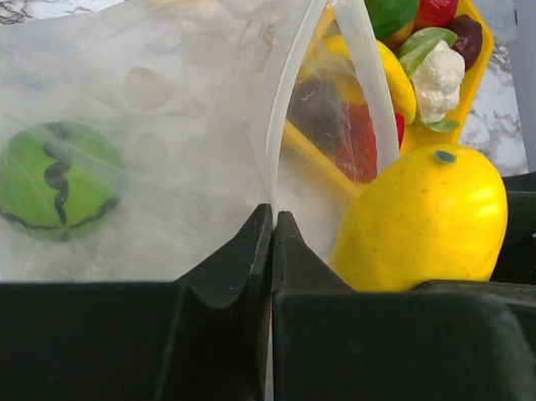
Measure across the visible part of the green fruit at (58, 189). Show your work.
Real size ~ 9.1 cm
Edges: (58, 123), (58, 240)
Apparent size = 240 - 123 = 117 px
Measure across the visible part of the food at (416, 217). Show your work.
Real size ~ 4.5 cm
Edges: (408, 154), (425, 280)
Apparent size = sqrt((425 - 408)**2 + (280 - 154)**2) = 127 px
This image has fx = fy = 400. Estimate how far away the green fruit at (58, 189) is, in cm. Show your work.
Depth = focal length * real size / apparent size = 400 * 9.1 / 117 = 31.1 cm
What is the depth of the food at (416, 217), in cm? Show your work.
Depth = focal length * real size / apparent size = 400 * 4.5 / 127 = 14.2 cm
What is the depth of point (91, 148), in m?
0.32
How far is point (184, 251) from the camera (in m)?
0.33
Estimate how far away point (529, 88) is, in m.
0.75
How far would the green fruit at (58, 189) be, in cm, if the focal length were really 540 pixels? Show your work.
Depth = focal length * real size / apparent size = 540 * 9.1 / 117 = 42.0 cm
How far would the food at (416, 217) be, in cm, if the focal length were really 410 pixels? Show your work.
Depth = focal length * real size / apparent size = 410 * 4.5 / 127 = 14.5 cm
